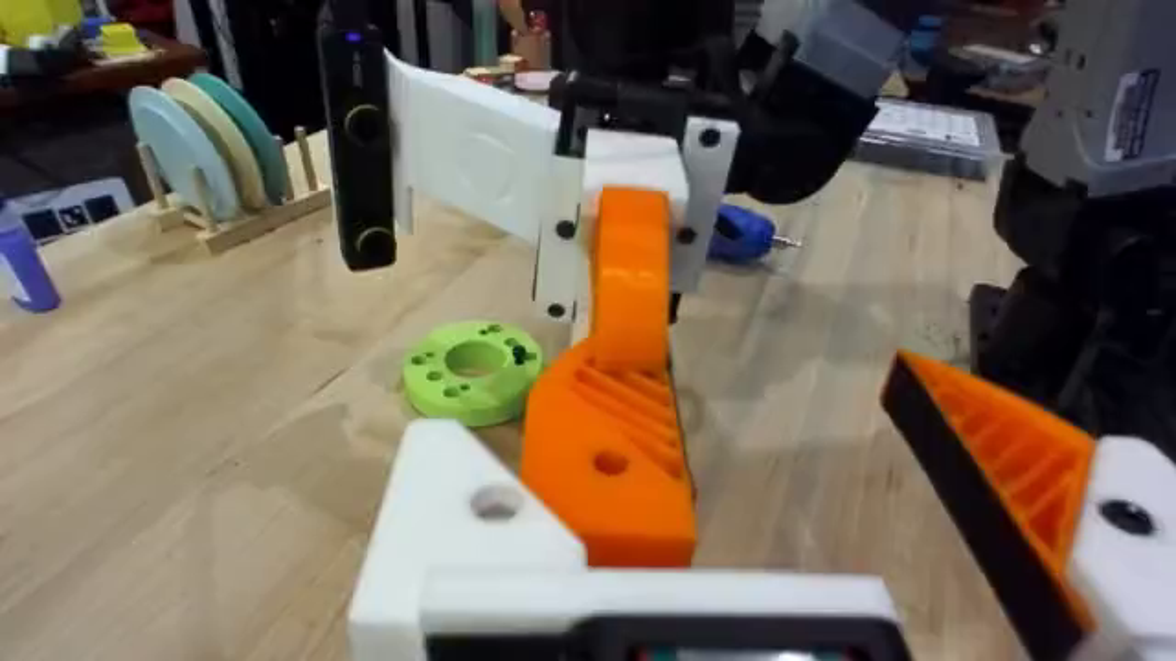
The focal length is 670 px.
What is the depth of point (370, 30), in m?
0.300
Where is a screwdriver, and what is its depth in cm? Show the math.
Position in the image: (745, 239)
Edge pixels: (751, 261), (763, 215)
Size in pixels = sqrt((763 - 751)**2 + (261 - 215)**2) = 48 px
Physical size ~ 3.9 cm
Depth = focal length * physical size / size in pixels = 670 * 3.9 / 48 = 54.4 cm
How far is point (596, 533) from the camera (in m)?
0.139
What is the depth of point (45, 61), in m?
1.166
